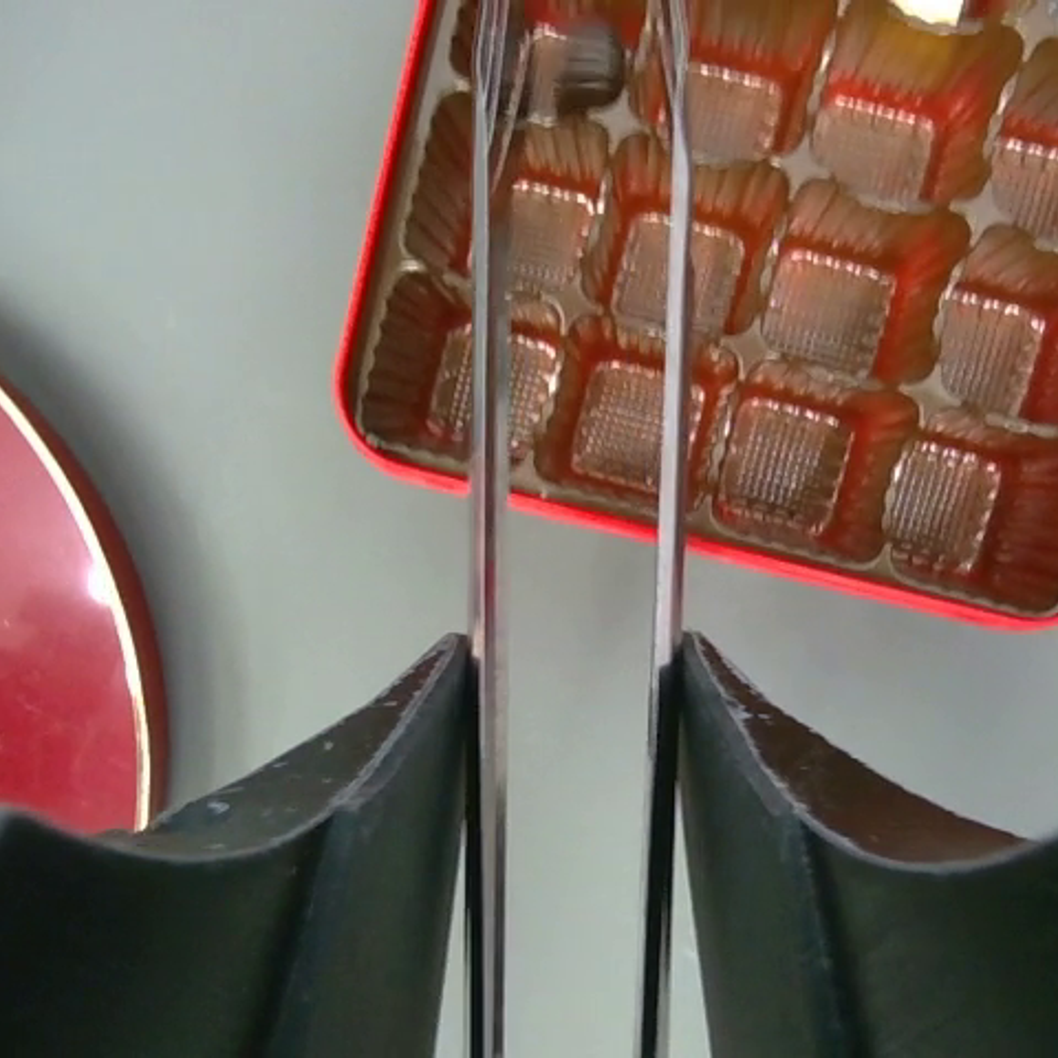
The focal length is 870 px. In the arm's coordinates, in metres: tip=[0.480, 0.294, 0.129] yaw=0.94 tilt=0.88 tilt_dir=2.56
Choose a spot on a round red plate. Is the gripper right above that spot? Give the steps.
Round red plate: pixel (25, 673)
Spot straight below the gripper: (597, 606)
Error right in the picture ≈ -0.174 m
Error up in the picture ≈ -0.022 m
Picture right, in the arm's axes = (cos(yaw), sin(yaw)) = (cos(0.94), sin(0.94)) = (0.590, 0.808)
Picture up, in the arm's axes = (-sin(yaw), cos(yaw)) = (-0.808, 0.590)
Move = error right × picture right + error up × picture up = -0.174 × (0.590, 0.808) + (-0.022) × (-0.808, 0.590) = (-0.085, -0.154) m
Target = tip + move = (0.480, 0.294) + (-0.085, -0.154) = (0.395, 0.140) m
Distance to move = √((-0.085)² + (-0.154)²) = 0.176 m
Lined up (within 0.02 m)? 0.176 ≥ 0.02, so no
